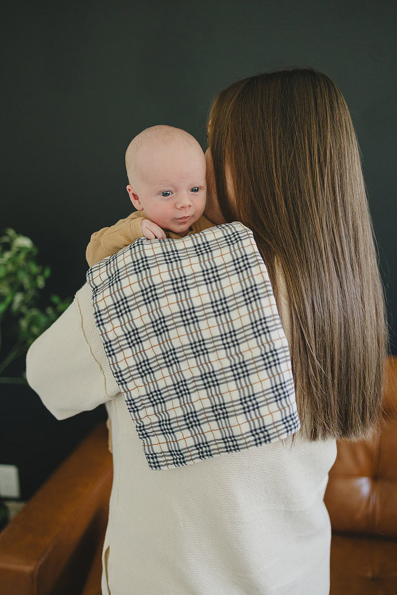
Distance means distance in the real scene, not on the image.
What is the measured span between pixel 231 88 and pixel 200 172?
0.15m

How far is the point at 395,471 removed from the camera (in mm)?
1412

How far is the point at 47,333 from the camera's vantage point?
761 mm

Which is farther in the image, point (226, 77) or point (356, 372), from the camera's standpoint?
point (226, 77)

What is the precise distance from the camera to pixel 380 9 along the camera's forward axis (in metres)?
1.43

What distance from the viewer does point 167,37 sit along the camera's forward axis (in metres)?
1.57

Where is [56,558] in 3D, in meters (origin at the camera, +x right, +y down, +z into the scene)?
(-0.37, 0.68, 1.14)

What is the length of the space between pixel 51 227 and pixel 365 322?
1435 mm

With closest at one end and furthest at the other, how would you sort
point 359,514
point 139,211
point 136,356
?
point 136,356, point 139,211, point 359,514

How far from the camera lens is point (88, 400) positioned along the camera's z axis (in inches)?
29.6

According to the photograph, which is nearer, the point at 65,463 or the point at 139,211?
the point at 139,211

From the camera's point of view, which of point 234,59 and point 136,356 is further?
point 234,59

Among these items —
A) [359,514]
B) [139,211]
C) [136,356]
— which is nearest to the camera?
[136,356]

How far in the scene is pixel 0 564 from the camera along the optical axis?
107 centimetres

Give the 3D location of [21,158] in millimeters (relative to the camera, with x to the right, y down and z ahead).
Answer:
(-714, -561, 1778)

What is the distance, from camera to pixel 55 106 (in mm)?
1709

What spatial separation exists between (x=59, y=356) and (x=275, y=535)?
49 cm

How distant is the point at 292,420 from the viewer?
24.8 inches

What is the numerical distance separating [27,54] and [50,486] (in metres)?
1.55

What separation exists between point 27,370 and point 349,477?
1133 millimetres

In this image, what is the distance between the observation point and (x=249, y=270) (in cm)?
61

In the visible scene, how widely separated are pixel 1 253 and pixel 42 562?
1.00 m

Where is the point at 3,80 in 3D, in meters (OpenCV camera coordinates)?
(-0.76, -0.85, 1.72)
